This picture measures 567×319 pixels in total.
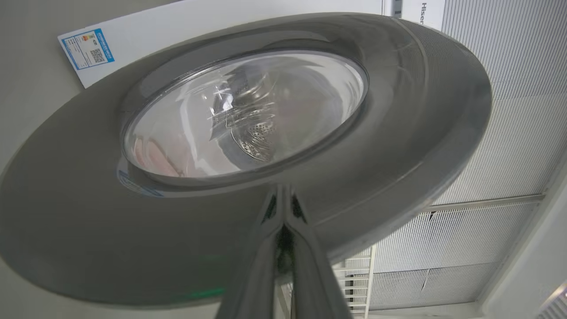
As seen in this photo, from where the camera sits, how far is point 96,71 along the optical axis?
17.99 inches

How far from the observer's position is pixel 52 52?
434 millimetres

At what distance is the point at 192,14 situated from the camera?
0.41 metres

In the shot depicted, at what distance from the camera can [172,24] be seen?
0.42 meters

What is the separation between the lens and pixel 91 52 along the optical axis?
43.7cm

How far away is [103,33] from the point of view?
1.380 feet

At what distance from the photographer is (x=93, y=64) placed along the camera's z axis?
17.72 inches

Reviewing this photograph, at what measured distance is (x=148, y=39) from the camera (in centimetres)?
42.9

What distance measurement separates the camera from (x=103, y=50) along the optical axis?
0.44 metres
